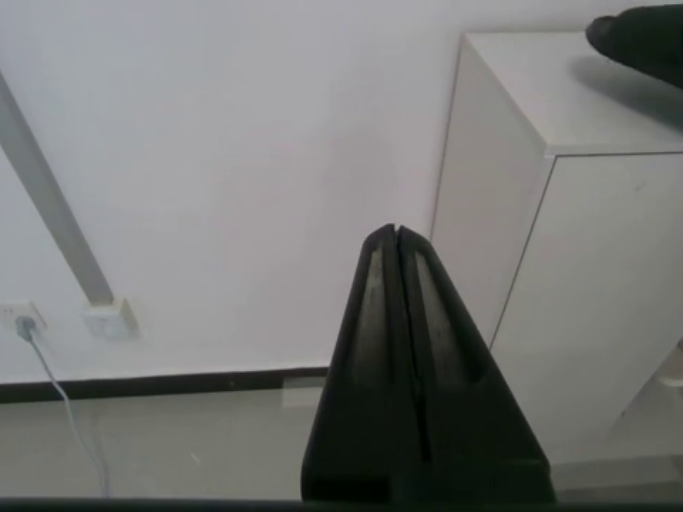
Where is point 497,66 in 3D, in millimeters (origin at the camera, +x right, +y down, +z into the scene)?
(168, -205, 498)

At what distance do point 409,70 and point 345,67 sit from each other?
8.6 centimetres

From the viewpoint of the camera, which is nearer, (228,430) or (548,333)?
(548,333)

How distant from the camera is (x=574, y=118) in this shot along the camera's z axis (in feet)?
1.30

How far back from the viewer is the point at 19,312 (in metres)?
0.91

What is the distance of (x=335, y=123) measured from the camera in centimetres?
67.6

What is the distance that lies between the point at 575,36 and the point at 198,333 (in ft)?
2.76

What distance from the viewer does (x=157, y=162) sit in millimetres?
704

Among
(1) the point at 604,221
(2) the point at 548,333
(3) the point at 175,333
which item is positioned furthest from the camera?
(3) the point at 175,333

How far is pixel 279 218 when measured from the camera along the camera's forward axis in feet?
2.59

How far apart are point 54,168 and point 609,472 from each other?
3.859ft

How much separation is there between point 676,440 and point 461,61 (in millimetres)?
851

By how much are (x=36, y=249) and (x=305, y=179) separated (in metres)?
0.48

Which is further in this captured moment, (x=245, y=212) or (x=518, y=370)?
(x=245, y=212)

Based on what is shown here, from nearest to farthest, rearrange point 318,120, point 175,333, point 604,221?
point 604,221
point 318,120
point 175,333

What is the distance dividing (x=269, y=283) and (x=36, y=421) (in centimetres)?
67.7

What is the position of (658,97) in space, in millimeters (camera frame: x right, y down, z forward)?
(303, -152, 434)

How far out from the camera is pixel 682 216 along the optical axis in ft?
1.39

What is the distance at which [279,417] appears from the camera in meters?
1.08

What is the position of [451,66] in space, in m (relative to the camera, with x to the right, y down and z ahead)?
(0.148, -0.255, 0.624)

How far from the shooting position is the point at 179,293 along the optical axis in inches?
35.32

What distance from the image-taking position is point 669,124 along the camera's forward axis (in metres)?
0.39

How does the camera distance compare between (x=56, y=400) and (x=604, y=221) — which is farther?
(x=56, y=400)
